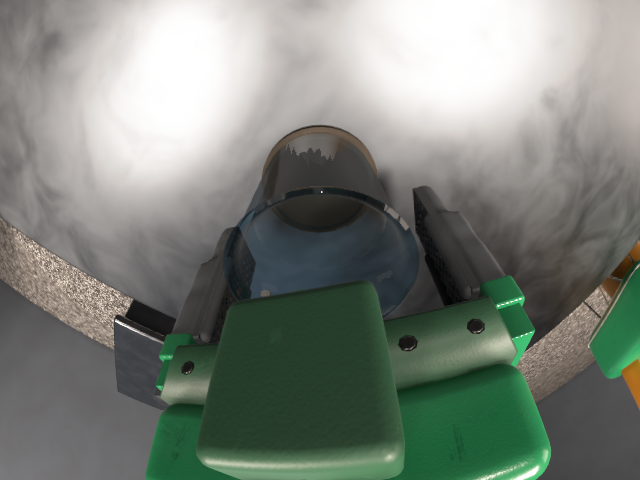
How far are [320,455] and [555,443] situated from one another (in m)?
4.73

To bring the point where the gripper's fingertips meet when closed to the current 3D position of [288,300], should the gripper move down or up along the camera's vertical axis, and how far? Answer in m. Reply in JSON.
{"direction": "down", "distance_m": 0.018}

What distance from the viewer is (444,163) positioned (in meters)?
0.17

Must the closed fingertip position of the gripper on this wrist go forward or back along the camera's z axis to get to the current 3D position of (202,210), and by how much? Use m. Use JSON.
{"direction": "forward", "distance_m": 0.029}

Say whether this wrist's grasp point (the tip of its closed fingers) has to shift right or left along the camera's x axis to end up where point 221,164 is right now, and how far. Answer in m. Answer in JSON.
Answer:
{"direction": "left", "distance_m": 0.065}

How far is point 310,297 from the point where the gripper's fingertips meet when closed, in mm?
105

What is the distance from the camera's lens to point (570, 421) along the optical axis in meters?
2.28

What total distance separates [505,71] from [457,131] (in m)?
0.05

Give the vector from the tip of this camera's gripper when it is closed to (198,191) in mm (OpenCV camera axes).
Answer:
(-85, -25, 20)

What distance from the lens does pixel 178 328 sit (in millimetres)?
100

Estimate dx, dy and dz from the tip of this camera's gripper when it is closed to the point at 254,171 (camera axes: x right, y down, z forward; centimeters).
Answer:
(-4.5, -3.5, 1.4)

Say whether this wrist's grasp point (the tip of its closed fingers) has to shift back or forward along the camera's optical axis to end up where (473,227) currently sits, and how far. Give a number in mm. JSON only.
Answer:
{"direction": "forward", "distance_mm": 40}

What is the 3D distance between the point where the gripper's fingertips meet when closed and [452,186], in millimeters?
91

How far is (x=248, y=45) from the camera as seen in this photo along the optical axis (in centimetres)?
12.8

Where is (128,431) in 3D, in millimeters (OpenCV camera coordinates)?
(-1330, 1330, 1400)

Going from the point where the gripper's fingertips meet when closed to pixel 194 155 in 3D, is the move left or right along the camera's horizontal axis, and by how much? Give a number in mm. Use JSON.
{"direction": "left", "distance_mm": 82}

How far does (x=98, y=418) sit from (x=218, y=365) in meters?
2.32

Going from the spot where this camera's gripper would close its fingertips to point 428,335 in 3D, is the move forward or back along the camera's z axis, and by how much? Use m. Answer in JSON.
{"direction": "back", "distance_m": 0.093}

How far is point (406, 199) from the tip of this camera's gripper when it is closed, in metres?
0.06

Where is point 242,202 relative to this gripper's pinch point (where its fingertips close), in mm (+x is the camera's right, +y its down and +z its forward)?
(-55, -18, 26)
